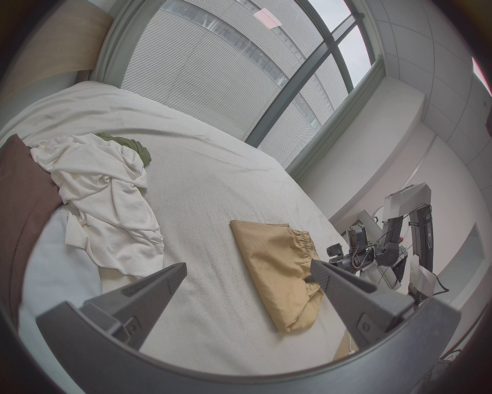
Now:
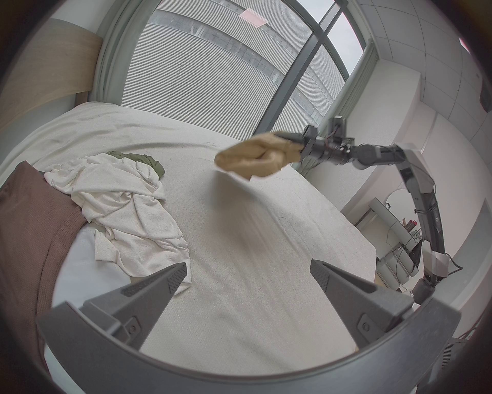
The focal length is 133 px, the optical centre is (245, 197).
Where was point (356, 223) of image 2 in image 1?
[342, 233]
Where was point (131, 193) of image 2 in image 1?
[110, 178]
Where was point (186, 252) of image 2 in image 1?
[160, 247]
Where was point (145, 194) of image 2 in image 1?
[125, 181]
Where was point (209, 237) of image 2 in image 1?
[188, 233]
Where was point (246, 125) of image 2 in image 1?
[245, 124]
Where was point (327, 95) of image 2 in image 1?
[329, 104]
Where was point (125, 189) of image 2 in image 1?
[104, 173]
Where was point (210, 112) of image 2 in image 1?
[209, 106]
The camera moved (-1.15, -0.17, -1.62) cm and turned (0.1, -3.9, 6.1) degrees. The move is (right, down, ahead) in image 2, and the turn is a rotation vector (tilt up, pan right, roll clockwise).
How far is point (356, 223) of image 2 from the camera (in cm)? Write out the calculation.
Match in image 1: (342, 233)
Lens distortion: too large to triangulate
Estimated depth ~ 186.6 cm
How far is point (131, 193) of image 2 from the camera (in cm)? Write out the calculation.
Match in image 1: (110, 178)
Lens distortion: too large to triangulate
Estimated depth ~ 18.3 cm
